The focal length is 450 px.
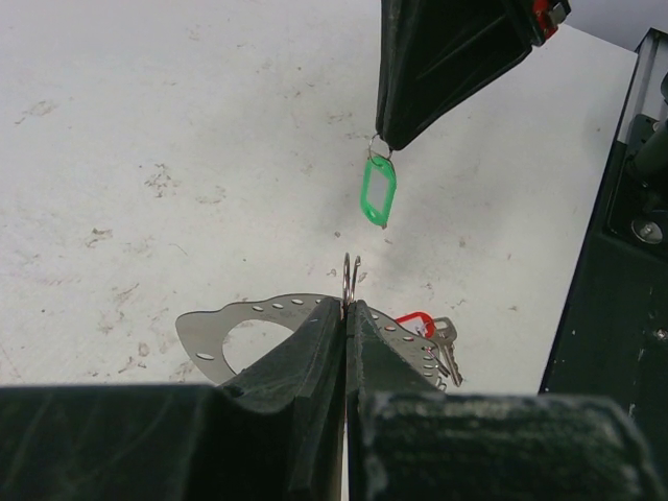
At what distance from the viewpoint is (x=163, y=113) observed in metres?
0.441

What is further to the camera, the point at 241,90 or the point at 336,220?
the point at 241,90

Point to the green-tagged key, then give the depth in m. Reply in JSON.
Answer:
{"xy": [378, 190], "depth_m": 0.247}

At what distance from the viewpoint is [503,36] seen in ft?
0.668

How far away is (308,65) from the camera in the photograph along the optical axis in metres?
0.502

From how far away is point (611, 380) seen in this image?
0.329 metres

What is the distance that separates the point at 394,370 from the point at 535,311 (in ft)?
1.030

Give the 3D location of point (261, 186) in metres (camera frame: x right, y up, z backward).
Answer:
(-0.063, 0.056, -0.403)

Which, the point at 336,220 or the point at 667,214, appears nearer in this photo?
the point at 336,220

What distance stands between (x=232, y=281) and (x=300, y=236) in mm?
67

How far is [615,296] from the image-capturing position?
370 millimetres

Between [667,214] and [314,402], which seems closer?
[314,402]

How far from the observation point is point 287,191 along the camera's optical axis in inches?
15.84

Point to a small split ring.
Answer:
(350,278)

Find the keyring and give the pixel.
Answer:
[428,323]

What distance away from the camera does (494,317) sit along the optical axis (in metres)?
0.352

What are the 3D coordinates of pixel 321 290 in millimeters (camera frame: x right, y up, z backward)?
(-9, -31, -352)

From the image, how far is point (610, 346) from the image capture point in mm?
345

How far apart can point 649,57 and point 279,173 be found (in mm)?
538

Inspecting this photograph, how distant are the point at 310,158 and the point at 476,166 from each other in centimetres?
16.3
